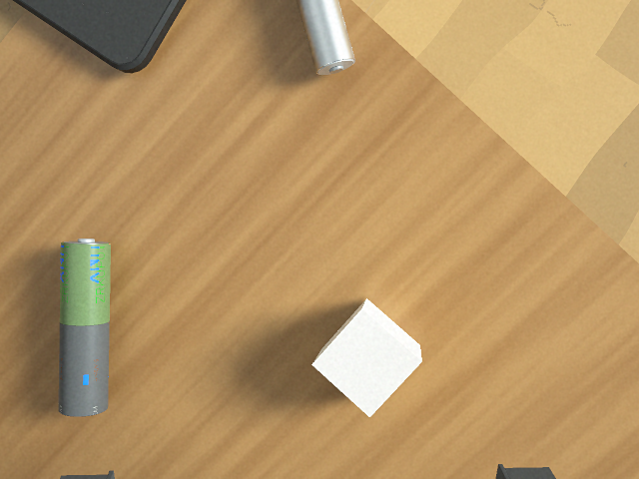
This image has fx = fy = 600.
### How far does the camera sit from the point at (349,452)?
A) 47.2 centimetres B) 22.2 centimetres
B

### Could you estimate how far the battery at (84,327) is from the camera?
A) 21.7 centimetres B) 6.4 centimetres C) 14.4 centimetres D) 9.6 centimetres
A

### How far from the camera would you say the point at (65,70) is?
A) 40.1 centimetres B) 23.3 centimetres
B

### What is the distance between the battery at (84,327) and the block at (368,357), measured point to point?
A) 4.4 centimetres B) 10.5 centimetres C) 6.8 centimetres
B

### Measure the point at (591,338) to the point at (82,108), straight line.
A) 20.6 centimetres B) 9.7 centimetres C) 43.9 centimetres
A

